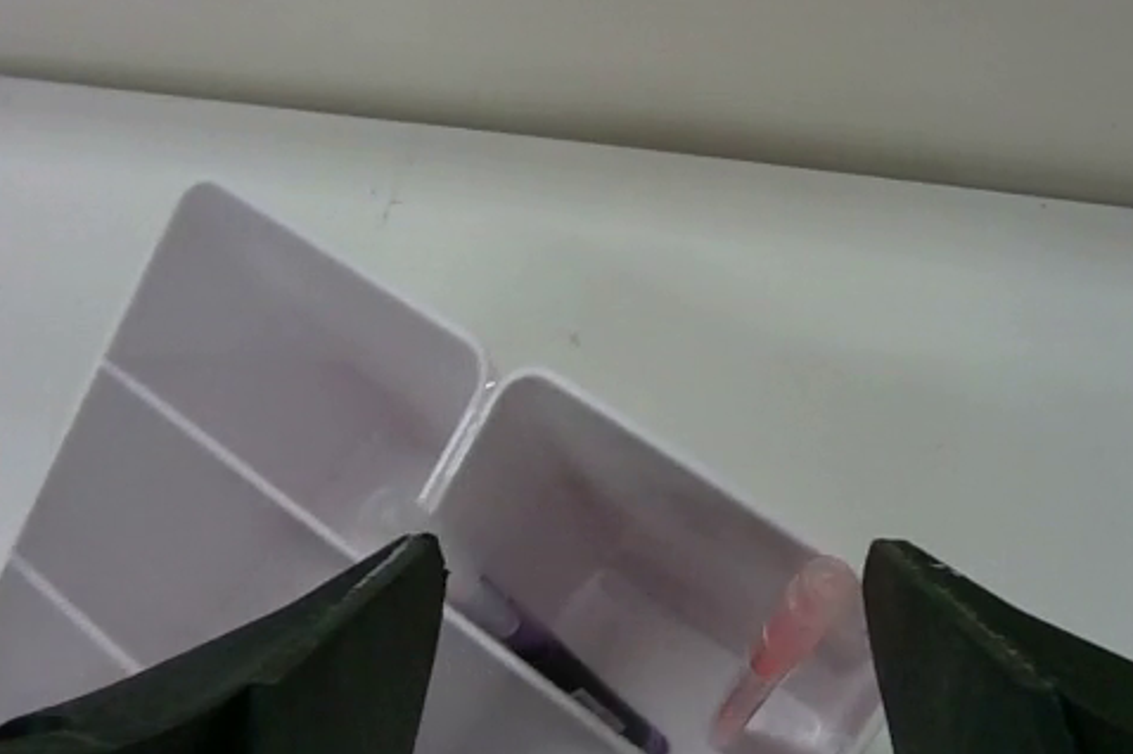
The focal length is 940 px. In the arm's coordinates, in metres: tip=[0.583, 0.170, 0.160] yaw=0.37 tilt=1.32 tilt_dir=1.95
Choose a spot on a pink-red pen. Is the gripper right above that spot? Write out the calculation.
Pink-red pen: at (781, 646)
Spot straight below the gripper: (689, 721)
Gap right in the image: about 0.024 m
Gap up in the image: about 0.001 m
Image right, in the arm's axes = (cos(yaw), sin(yaw)) = (cos(0.37), sin(0.37)) = (0.932, 0.362)
Image up, in the arm's axes = (-sin(yaw), cos(yaw)) = (-0.362, 0.932)
Move = gap right * image right + gap up * image up = 0.024 * (0.932, 0.362) + 0.001 * (-0.362, 0.932) = (0.022, 0.010) m
Goal = tip + move = (0.583, 0.170) + (0.022, 0.010) = (0.605, 0.180) m
Length of the move = sqrt(0.022^2 + 0.010^2) = 0.024 m
Lined up (within 0.02 m)? 0.024 >= 0.02, so no
